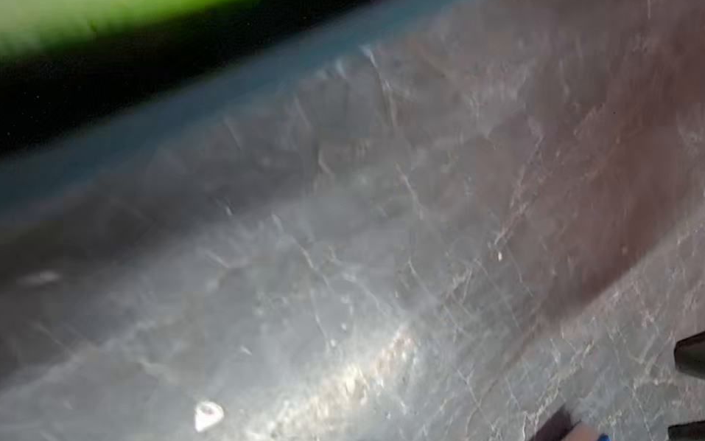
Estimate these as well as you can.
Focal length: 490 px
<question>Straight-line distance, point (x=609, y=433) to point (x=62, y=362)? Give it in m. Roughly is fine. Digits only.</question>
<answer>0.26</answer>
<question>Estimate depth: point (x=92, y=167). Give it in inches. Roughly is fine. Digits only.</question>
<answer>3</answer>
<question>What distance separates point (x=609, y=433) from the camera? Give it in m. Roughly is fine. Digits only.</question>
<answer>0.25</answer>
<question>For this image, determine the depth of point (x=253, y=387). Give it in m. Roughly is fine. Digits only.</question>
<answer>0.17</answer>
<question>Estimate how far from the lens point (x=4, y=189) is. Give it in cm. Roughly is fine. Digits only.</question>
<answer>8</answer>
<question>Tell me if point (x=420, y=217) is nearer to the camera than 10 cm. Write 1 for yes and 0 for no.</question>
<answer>0</answer>
